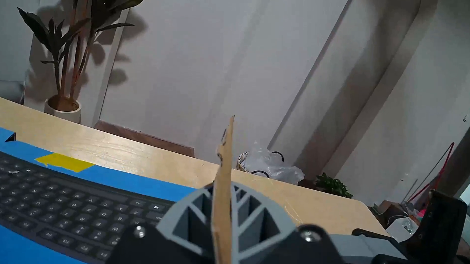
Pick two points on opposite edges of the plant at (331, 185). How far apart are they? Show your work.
Physical size: about 34.3 cm
Opposite edges: (316, 178), (352, 196)
Apparent size = sqrt((352 - 316)^2 + (196 - 178)^2) = 40 px
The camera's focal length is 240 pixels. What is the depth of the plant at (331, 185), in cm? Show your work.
Distance from the camera = focal length * physical size / apparent size = 240 * 34.3 / 40 = 205.8 cm
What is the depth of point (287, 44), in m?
1.60
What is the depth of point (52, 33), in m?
1.17
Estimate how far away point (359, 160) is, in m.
2.16
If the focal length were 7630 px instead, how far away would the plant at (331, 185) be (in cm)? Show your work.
Distance from the camera = focal length * physical size / apparent size = 7630 * 34.3 / 40 = 6542.7 cm
